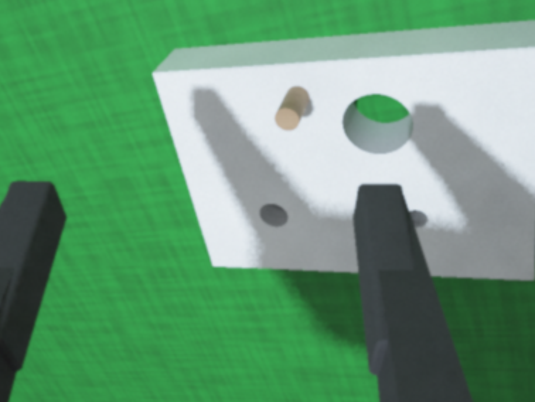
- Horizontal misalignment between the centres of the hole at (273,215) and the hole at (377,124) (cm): 4.8 cm
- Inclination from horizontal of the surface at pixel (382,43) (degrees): 90 deg
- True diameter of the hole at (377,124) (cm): 1.9 cm
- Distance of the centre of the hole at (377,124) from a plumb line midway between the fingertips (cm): 3.0 cm
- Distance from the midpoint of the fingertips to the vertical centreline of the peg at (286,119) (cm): 1.2 cm
